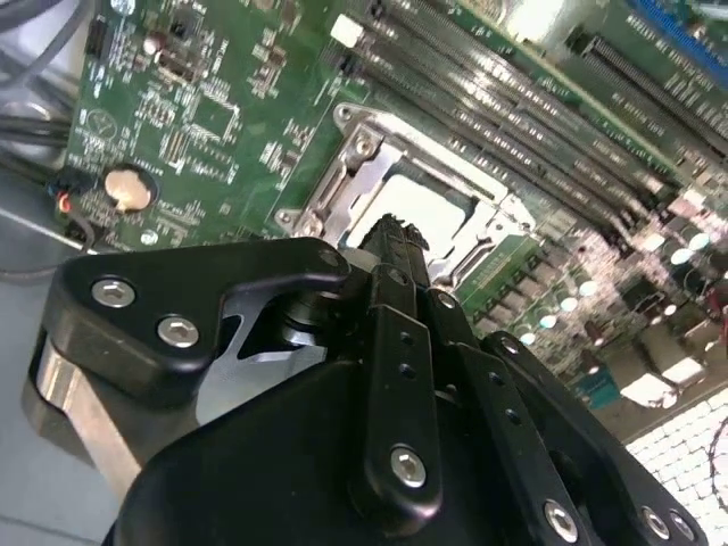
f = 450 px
| the point at column 187, row 240 z-depth | 219 mm |
| distance camera to the point at column 141, row 307 | 71 mm |
| greater camera distance (the point at column 130, row 382, the point at column 720, row 366) | the point at column 720, row 366 |
| further back: the point at column 298, row 423 or the point at column 331, row 56 | the point at column 331, row 56 |
| depth at the point at column 299, row 481 | 61 mm |
| point-to-point distance the point at column 141, row 307–the point at column 130, row 382 | 12 mm |
